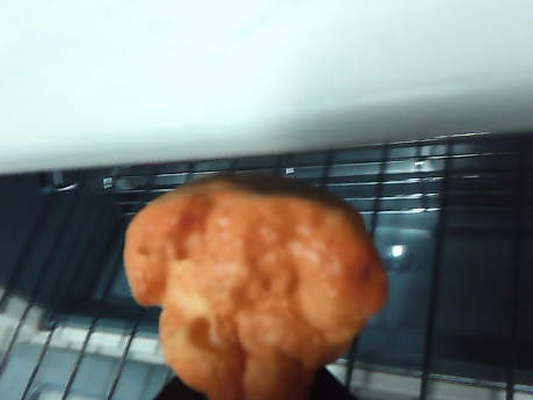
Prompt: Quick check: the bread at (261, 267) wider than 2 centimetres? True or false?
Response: true

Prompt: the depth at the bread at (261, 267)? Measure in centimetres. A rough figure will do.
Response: Its depth is about 8 centimetres.

